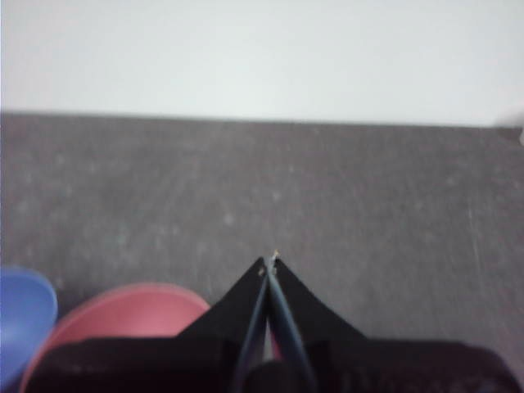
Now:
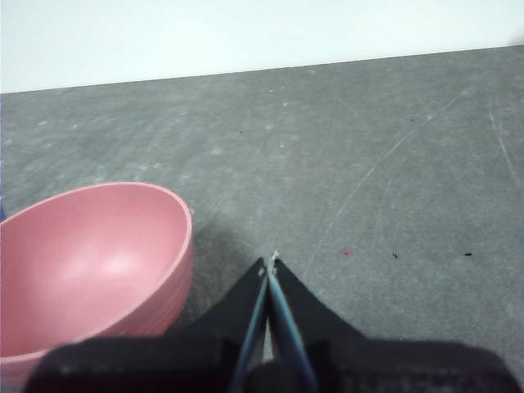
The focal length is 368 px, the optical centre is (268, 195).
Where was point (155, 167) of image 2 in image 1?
[174, 232]
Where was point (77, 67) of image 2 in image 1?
[92, 98]
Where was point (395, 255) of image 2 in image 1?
hidden
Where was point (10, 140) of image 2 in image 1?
[30, 178]
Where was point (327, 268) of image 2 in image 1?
hidden
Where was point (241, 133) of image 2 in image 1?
[250, 200]
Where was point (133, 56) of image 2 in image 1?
[148, 95]
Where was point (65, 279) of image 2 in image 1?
hidden
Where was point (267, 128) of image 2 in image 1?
[274, 197]
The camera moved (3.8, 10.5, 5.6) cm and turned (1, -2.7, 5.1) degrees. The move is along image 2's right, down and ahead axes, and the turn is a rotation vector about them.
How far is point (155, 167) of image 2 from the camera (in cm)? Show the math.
Same point in image 1: (174, 232)
Lens distortion: small
Without the rotation = (174, 232) rotated by (-1, 2.7, -5.1) degrees = (196, 245)
Shift in y = 245 - 167 = 78 px
Pixels from centre = 245 - 195 = 50 px
Depth = (focal length * move down - pixels from centre * move ahead) / shift = (368 * 10.5 - 50 * 5.6) / 78 = (3864 - 280) / 78 = 3584 / 78 = 45.9 cm
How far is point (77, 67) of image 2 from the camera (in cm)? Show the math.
Same point in image 1: (92, 98)
Lens distortion: small
Without the rotation = (92, 98) rotated by (-1, 2.7, -5.1) degrees = (106, 122)
Shift in y = 122 - 67 = 55 px
Pixels from centre = 122 - 195 = -73 px
Depth = (focal length * move down - pixels from centre * move ahead) / shift = (368 * 10.5 - (-73) * 5.6) / 55 = (3864 - (-408.8)) / 55 = 4272.8 / 55 = 77.7 cm
